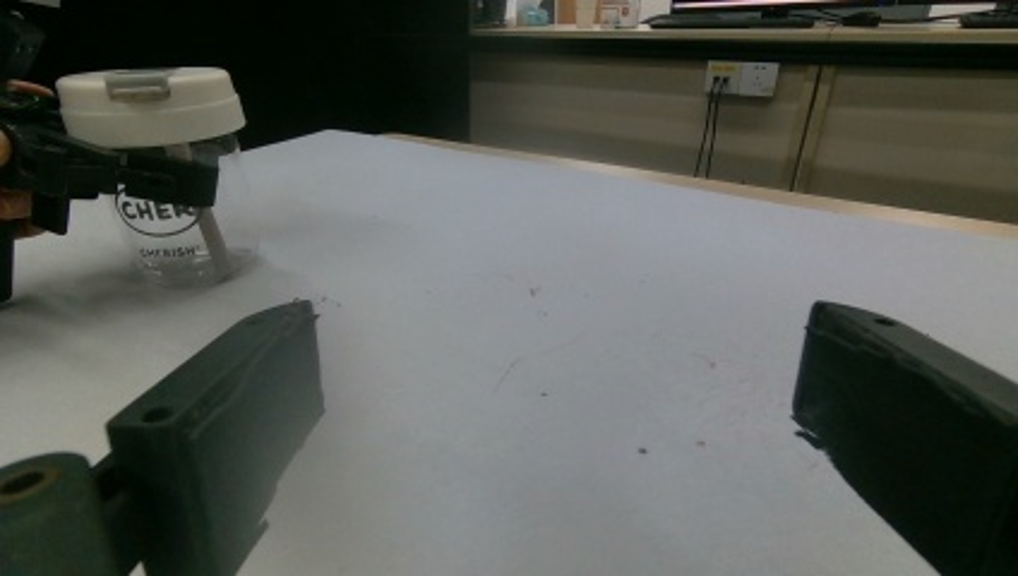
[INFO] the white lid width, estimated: 3.5 centimetres
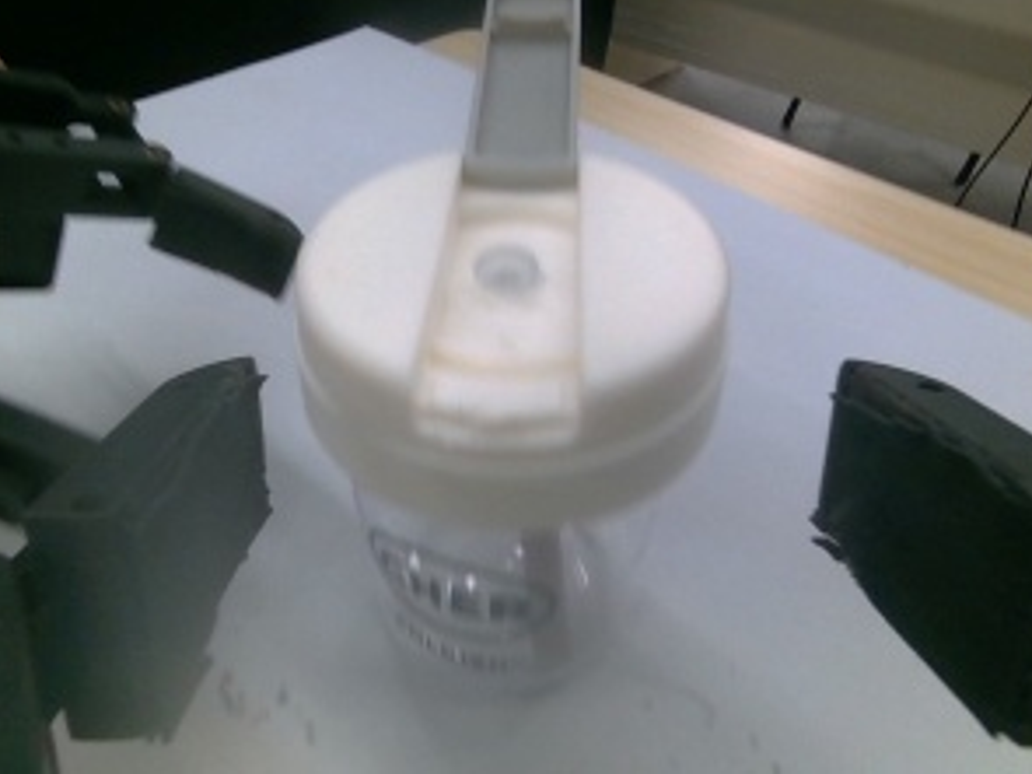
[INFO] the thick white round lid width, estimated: 7.0 centimetres
